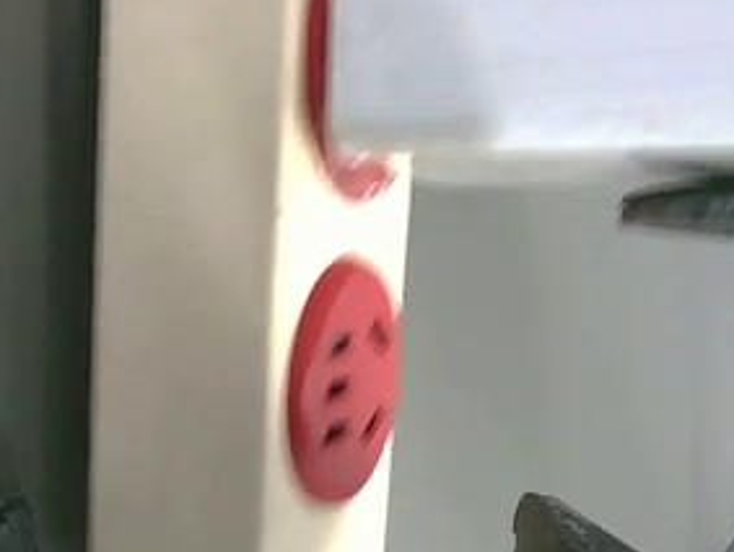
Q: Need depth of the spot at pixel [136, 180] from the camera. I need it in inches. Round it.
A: Roughly 5 in
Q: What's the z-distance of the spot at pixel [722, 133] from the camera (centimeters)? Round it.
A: Roughly 11 cm
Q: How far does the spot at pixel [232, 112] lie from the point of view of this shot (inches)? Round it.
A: Roughly 5 in
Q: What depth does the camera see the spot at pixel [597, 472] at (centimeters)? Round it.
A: Roughly 32 cm
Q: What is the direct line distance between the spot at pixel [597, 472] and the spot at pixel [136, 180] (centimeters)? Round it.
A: Roughly 22 cm
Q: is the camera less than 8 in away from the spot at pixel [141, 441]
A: Yes
